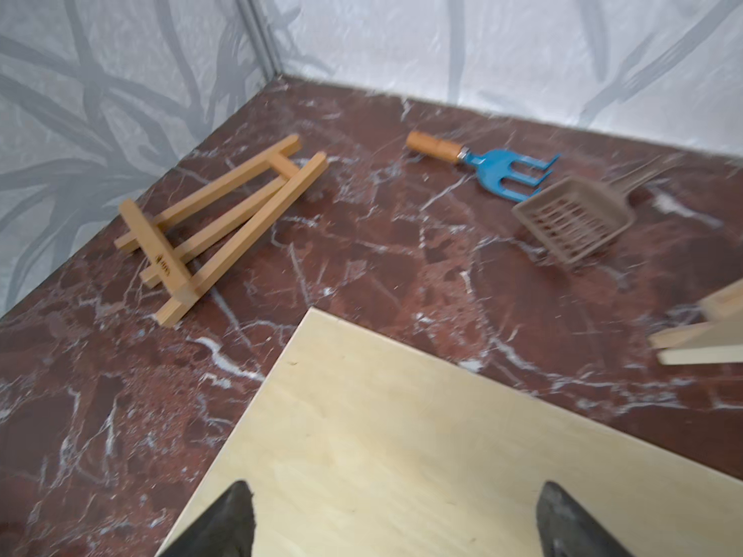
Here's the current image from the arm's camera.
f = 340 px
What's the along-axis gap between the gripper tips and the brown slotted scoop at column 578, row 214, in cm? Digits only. 32
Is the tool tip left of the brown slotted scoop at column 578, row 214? Yes
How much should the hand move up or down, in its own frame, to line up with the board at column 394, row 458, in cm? 14 down
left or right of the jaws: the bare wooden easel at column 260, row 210 left
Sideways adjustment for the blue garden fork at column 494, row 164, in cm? 13 to the right
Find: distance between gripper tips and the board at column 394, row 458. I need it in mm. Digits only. 197
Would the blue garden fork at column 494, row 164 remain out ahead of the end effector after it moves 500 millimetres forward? No
